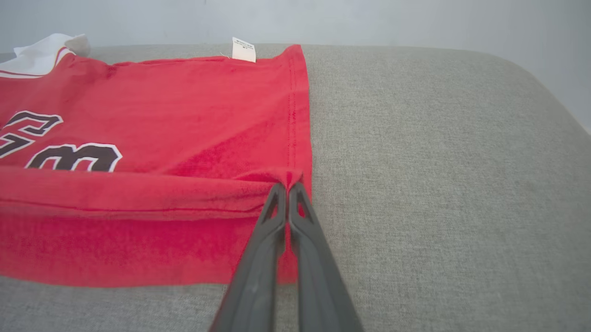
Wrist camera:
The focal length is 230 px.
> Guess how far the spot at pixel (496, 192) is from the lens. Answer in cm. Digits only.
15.1
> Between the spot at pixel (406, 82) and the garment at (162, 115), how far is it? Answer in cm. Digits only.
22.0
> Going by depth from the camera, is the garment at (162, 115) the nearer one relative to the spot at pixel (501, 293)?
no
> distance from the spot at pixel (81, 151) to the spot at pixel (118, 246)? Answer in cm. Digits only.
8.8
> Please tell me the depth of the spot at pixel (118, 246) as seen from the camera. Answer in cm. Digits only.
12.2
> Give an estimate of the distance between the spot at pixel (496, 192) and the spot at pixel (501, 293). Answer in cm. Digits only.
6.7
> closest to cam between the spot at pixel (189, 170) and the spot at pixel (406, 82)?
spot at pixel (189, 170)
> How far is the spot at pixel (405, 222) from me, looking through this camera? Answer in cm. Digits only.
13.4
